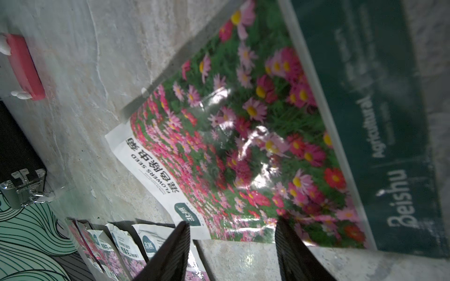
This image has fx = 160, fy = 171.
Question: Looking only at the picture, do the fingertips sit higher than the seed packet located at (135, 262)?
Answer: Yes.

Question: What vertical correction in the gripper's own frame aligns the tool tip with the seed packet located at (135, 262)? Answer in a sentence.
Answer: The up/down move of the end effector in its own frame that lines it up with the seed packet located at (135, 262) is 6.9 inches down.

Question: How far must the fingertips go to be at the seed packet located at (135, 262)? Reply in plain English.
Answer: Straight-line range from the fingertips to the seed packet located at (135, 262): 9.3 inches.

